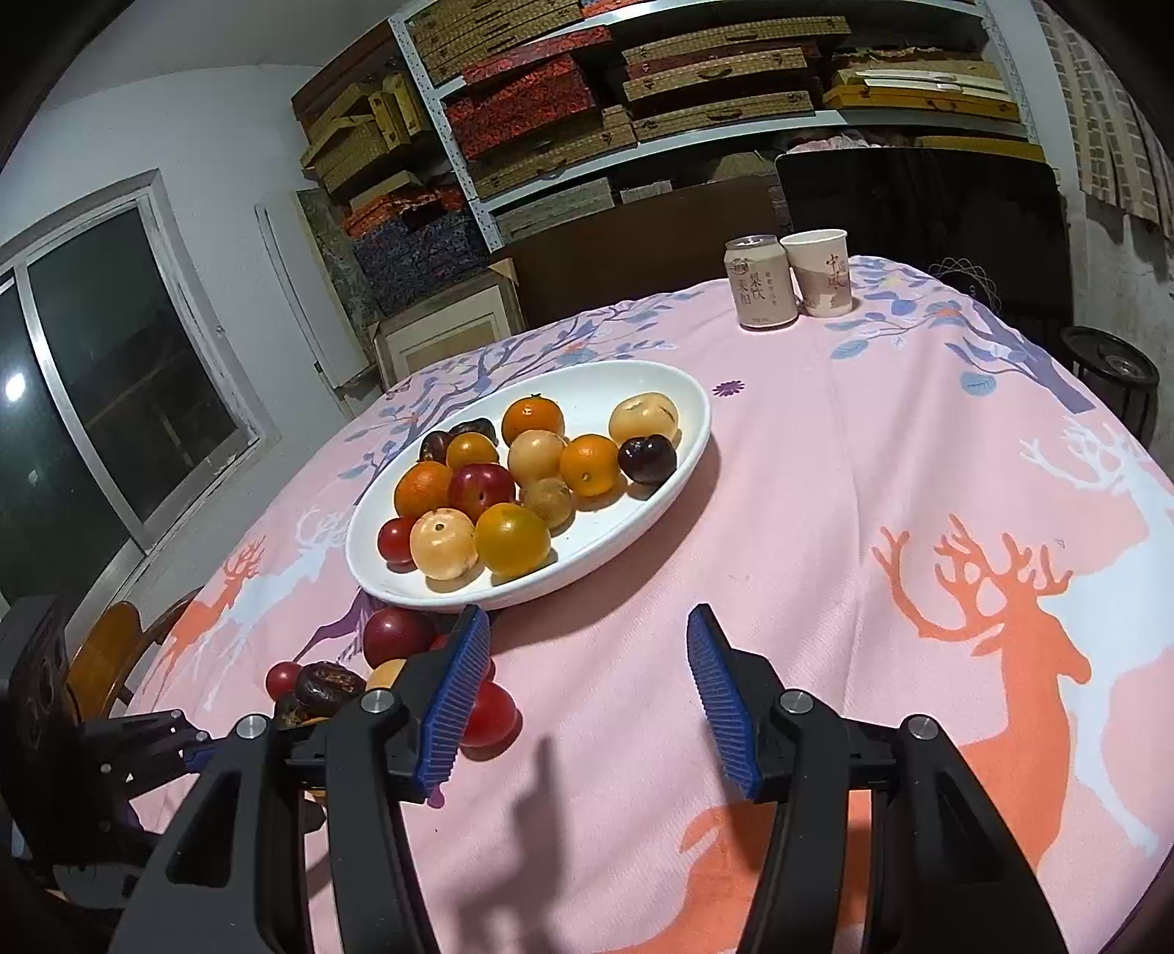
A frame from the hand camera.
Prompt: If the camera were centred on the tan round fruit at (442, 534) and should pan to centre the white paper cup, which pan direction would be an error, right or left?
Response: left

Prompt: If the white paper cup were turned to face the tan round fruit at (442, 534), would it be facing to the right or left in the photo?
Response: left

